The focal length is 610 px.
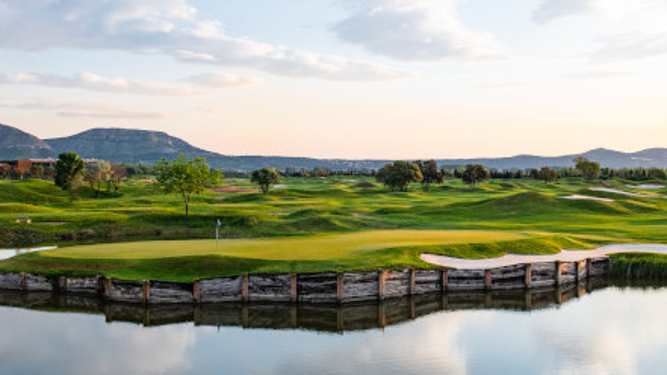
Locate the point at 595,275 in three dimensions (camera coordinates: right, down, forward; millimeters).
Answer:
(16657, 5636, 39638)

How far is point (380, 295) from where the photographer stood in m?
32.1

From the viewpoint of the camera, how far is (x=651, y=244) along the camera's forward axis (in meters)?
45.6

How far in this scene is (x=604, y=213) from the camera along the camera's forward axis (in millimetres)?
67481

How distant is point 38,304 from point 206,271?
8.54 m

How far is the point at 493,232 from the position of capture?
5005 centimetres

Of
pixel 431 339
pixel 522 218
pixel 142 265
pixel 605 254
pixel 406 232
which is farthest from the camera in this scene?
pixel 522 218

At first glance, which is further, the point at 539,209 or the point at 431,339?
the point at 539,209

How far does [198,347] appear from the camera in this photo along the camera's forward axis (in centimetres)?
2457

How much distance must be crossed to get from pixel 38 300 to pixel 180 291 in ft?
26.0

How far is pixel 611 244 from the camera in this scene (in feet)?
150

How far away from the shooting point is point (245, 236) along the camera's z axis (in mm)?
53939

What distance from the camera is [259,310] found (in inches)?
1189

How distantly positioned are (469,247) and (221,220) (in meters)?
27.5

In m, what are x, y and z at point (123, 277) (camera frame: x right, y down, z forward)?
(-10.78, 4.62, 31.37)

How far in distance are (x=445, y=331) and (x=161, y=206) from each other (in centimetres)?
5839

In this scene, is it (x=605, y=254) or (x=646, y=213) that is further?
(x=646, y=213)

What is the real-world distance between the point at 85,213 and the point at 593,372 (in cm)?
5646

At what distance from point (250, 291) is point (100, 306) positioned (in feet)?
24.6

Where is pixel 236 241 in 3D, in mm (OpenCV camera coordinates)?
(-7059, 3913, 44657)

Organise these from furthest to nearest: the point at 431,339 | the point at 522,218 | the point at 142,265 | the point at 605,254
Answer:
the point at 522,218
the point at 605,254
the point at 142,265
the point at 431,339

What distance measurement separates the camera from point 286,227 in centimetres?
5581
